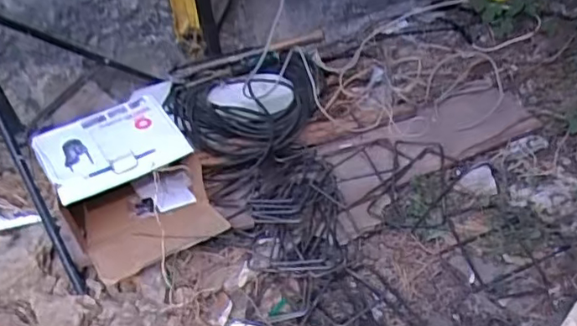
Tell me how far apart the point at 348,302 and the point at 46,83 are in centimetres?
79.4

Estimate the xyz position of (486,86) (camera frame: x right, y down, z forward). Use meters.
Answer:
(0.432, -0.166, 1.284)

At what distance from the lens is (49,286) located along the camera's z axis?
3.096 feet

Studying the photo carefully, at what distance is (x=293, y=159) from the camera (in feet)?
3.682

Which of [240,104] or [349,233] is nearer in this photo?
[349,233]

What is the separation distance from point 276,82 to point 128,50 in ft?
1.106

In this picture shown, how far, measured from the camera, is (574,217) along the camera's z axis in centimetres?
96.6

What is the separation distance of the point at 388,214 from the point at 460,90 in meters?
0.415

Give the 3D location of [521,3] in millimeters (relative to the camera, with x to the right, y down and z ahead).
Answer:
(607, -414, 1531)

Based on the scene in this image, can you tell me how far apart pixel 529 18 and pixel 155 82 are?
925mm

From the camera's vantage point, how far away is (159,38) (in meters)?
1.278

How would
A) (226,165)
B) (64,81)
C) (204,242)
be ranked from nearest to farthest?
1. (204,242)
2. (226,165)
3. (64,81)

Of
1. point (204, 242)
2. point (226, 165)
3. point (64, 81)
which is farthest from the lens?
point (64, 81)

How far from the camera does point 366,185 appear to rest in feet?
3.481

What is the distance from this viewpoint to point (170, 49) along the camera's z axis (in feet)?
4.223

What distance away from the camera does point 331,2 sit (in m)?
1.434

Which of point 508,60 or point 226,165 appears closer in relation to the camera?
point 226,165

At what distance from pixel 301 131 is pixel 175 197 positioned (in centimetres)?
29.1

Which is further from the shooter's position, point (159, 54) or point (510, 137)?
point (159, 54)

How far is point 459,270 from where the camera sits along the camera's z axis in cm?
91.0

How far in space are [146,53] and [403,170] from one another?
63.1 cm

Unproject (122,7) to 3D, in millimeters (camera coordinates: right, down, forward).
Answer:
(-344, -322, 1215)

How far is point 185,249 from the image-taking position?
0.938m
